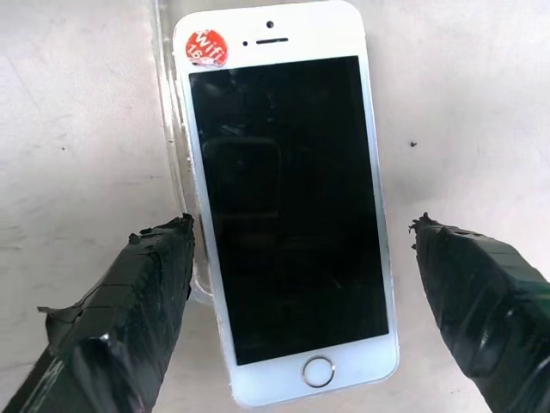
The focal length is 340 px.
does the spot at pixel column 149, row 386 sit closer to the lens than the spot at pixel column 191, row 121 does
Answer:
yes
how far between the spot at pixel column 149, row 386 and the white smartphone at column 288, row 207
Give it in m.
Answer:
0.057
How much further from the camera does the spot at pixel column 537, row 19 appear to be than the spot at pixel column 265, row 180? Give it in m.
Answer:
0.026
